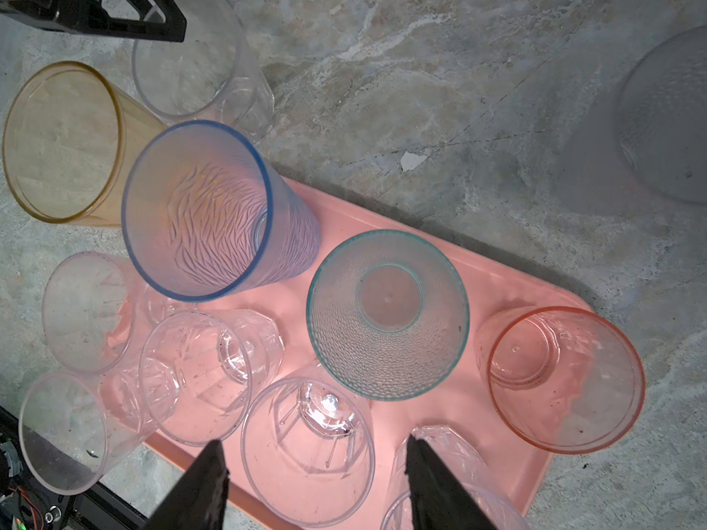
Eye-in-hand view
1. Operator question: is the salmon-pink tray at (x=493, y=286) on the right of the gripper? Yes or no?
yes
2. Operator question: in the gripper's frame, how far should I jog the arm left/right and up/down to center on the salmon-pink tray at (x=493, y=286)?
right by 14.0 cm, then down by 3.6 cm
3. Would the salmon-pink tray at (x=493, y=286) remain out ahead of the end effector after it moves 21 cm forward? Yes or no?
no
